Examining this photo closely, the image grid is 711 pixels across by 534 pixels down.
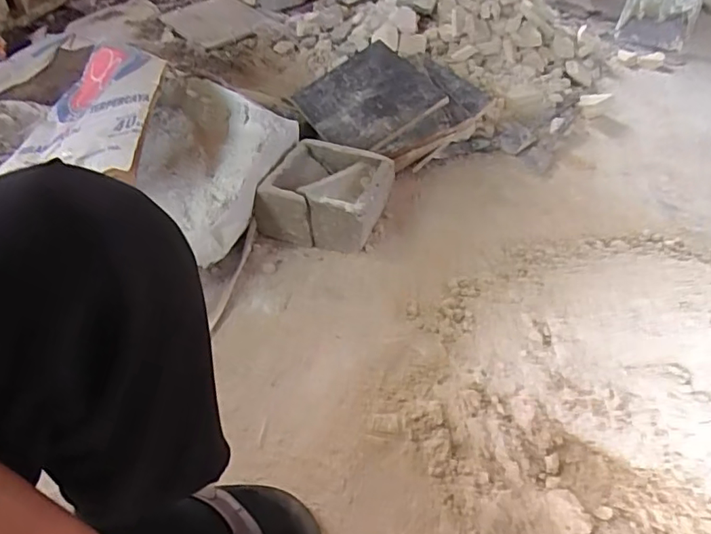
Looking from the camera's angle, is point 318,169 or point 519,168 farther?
point 519,168

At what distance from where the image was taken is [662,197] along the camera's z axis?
1179mm

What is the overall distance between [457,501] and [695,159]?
42.14 inches

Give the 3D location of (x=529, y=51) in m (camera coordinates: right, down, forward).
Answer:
(0.471, -0.585, 1.464)

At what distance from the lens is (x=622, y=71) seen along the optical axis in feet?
5.391

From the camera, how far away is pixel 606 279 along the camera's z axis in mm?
876

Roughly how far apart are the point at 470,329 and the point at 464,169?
1.553 ft

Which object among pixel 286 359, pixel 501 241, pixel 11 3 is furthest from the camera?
pixel 11 3

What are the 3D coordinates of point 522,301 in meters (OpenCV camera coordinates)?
(0.261, 0.054, 0.849)

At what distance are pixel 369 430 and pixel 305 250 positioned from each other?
1.127 feet

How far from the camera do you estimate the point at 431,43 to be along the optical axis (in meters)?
1.359

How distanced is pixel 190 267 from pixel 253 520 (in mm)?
384

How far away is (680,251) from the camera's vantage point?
1027mm

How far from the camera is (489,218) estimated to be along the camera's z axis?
41.39 inches

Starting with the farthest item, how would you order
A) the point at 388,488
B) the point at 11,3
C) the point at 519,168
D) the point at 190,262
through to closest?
the point at 11,3
the point at 519,168
the point at 388,488
the point at 190,262

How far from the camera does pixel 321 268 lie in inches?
35.94

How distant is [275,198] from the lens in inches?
35.29

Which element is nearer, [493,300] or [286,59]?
[493,300]

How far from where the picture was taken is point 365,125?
3.472 ft

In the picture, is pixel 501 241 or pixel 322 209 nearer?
pixel 322 209

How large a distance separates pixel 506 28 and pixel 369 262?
38.20 inches

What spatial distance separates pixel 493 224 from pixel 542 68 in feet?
2.213

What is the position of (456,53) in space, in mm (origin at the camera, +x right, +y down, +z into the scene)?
(259, -545, 1384)
